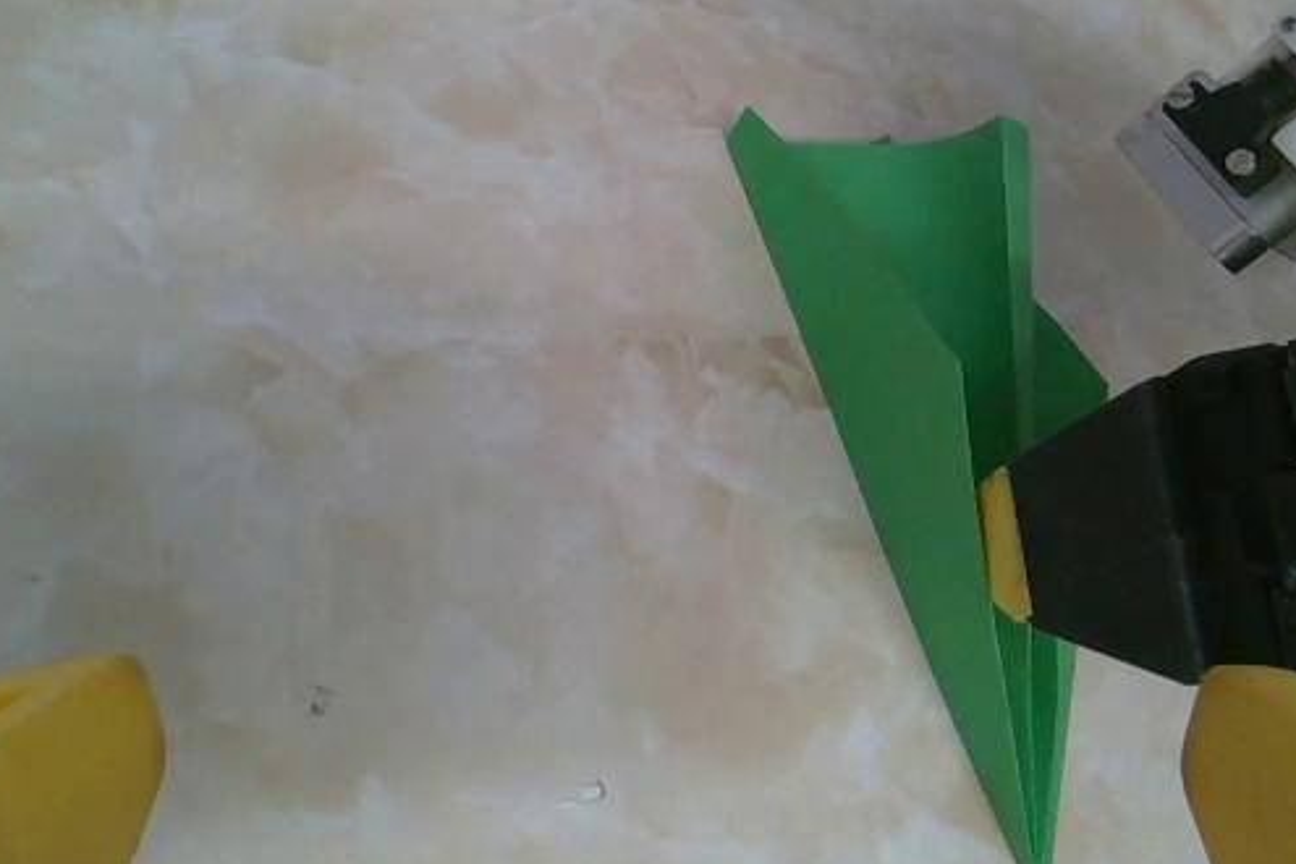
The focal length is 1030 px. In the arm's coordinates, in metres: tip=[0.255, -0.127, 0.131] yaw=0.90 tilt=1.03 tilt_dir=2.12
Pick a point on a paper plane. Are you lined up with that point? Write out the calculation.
Paper plane: pixel (904, 354)
Going straight down, the gripper lands at: (347, 790)
Error right in the image ≈ 0.111 m
Error up in the image ≈ 0.100 m
Image right, in the arm's axes = (cos(yaw), sin(yaw)) = (cos(0.90), sin(0.90)) = (0.622, 0.783)
Image up, in the arm's axes = (-sin(yaw), cos(yaw)) = (-0.783, 0.622)
Move = error right * image right + error up * image up = 0.111 * (0.622, 0.783) + 0.100 * (-0.783, 0.622) = (-0.009, 0.149) m
New position = tip + move = (0.255, -0.127) + (-0.009, 0.149) = (0.246, 0.022) m
Length of the move = sqrt((-0.009)^2 + 0.149^2) = 0.149 m
Lined up (within 0.02 m)? 0.149 >= 0.02, so no
